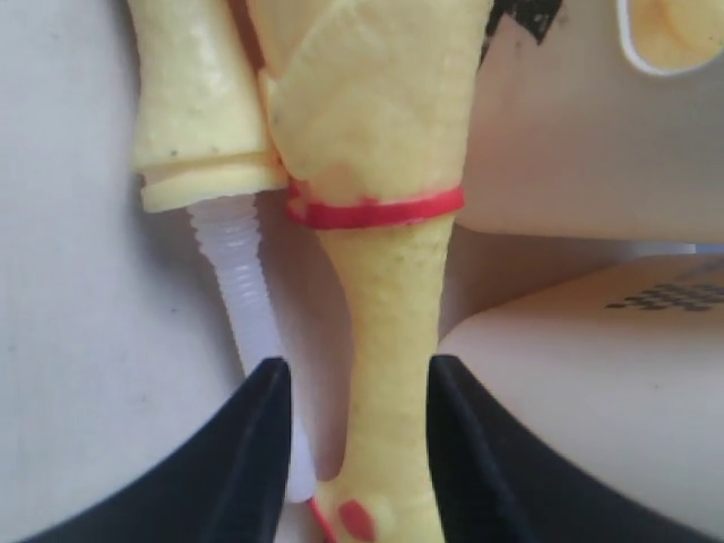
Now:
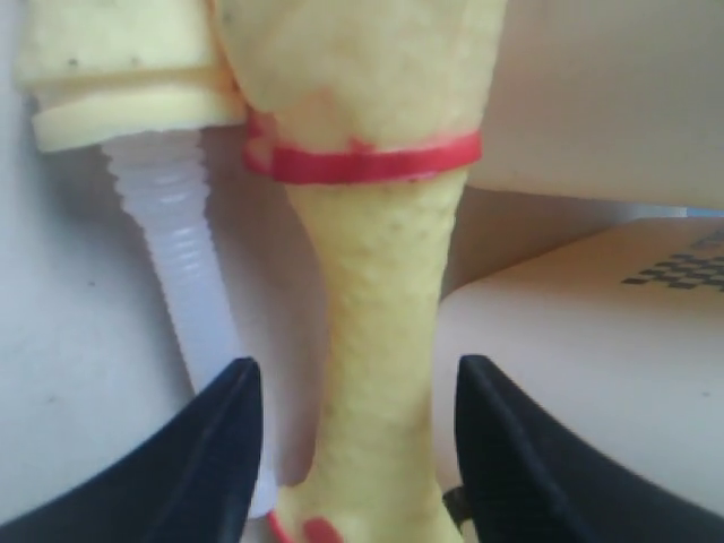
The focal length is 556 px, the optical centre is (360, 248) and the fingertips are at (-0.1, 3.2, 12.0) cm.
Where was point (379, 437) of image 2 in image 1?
[395, 428]
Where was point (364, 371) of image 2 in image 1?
[381, 373]
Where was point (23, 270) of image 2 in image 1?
[127, 299]
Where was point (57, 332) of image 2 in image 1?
[148, 346]
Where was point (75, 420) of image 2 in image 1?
[158, 416]
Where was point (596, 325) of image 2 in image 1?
[577, 339]
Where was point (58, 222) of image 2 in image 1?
[153, 264]
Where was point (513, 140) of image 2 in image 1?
[501, 192]
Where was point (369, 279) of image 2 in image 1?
[382, 300]
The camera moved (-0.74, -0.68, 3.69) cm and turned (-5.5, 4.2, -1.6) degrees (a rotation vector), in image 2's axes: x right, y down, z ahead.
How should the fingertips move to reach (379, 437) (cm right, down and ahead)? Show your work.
In image 1: (395, 428)
Lens distortion: small
Without the rotation = (395, 428) rotated by (5.5, -4.2, 1.6) degrees = (350, 371)
Disparity in y = 371 − 437 = -66 px
Pixels from centre = 371 − 248 = 123 px
Depth = (focal length × move down − pixels from centre × move ahead) ÷ disparity = (556 × (-0.68) − 123 × 3.69) ÷ (-66) = (-378.08 − 453.87) ÷ (-66) = -831.95 ÷ (-66) = 12.6 cm
Right of the camera = (x − centre x) × depth ÷ focal length = (379 − 360) × 12.6 ÷ 556 = 0.4 cm
Down from the camera = (y − centre y) × depth ÷ focal length = (437 − 248) × 12.6 ÷ 556 = 4.3 cm
Offset = (right, down, depth) − fingertips = (0.4, 4.3, 12.6) − (-0.1, 3.2, 12.0) = (0.5, 1.1, 0.6) cm
Between the fingers? maybe
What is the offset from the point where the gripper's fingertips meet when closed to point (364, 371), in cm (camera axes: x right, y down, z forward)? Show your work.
In image 1: (381, 373)
Lens distortion: small
Without the rotation = (381, 373) rotated by (5.5, -4.2, 1.6) degrees = (337, 318)
Disparity in y = 318 − 371 = -53 px
Pixels from centre = 318 − 248 = 70 px
Depth = (focal length × move down − pixels from centre × move ahead) ÷ disparity = (556 × (-0.68) − 70 × 3.69) ÷ (-53) = (-378.08 − 258.3) ÷ (-53) = -636.38 ÷ (-53) = 12.0 cm
Right of the camera = (x − centre x) × depth ÷ focal length = (364 − 360) × 12.0 ÷ 556 = 0.1 cm
Down from the camera = (y − centre y) × depth ÷ focal length = (371 − 248) × 12.0 ÷ 556 = 2.7 cm
Offset = (right, down, depth) − fingertips = (0.1, 2.7, 12.0) − (-0.1, 3.2, 12.0) = (0.2, -0.5, 0.0) cm
Between the fingers? yes
